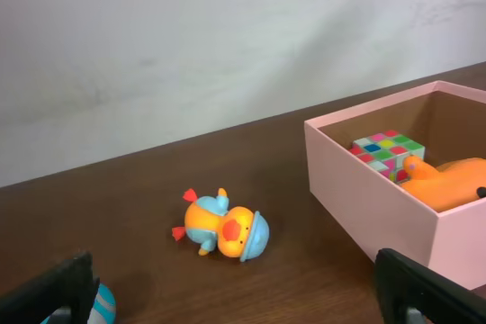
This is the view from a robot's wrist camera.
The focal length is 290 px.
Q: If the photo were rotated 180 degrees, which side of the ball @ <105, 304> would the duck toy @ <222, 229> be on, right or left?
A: left
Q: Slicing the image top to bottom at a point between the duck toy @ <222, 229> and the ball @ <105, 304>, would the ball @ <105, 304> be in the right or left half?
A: left
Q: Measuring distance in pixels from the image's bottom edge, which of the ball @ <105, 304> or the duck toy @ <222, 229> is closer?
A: the ball
